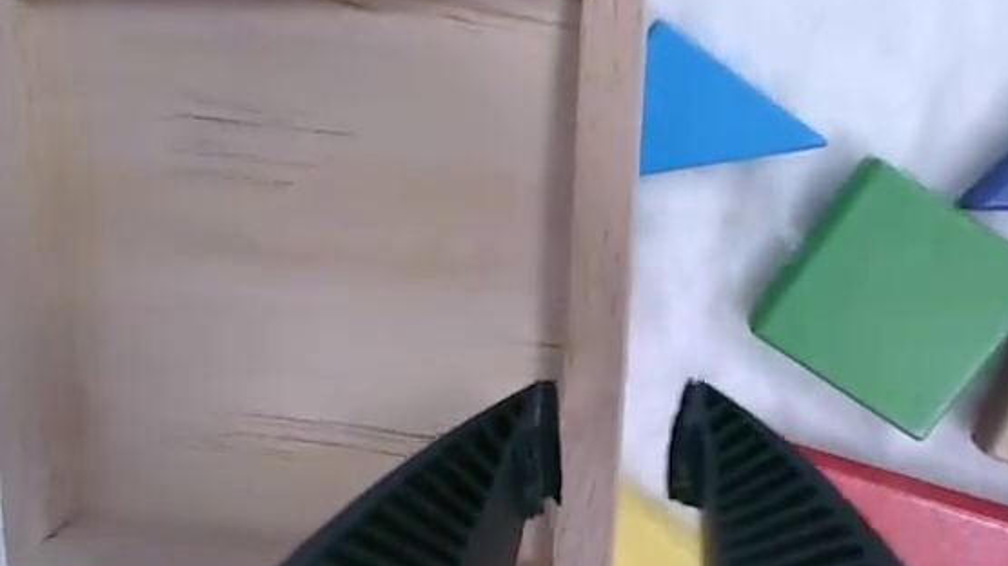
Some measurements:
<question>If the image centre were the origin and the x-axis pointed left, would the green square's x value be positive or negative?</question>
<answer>negative</answer>
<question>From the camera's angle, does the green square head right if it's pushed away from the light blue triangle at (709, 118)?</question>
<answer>yes</answer>
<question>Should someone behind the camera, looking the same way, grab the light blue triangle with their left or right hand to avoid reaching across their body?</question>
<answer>right</answer>
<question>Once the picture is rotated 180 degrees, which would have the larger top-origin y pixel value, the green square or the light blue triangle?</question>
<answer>the light blue triangle</answer>
